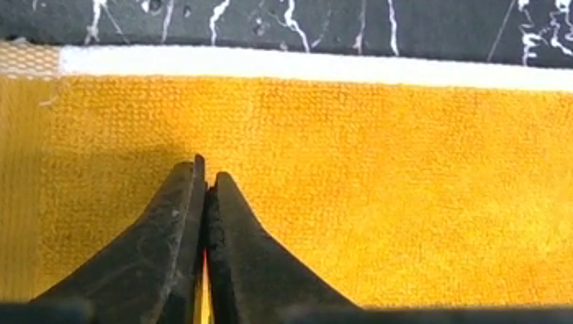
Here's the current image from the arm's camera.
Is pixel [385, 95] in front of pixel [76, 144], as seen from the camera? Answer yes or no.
No
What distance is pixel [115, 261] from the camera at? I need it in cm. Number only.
9.6
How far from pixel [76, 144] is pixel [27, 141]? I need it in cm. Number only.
1.0
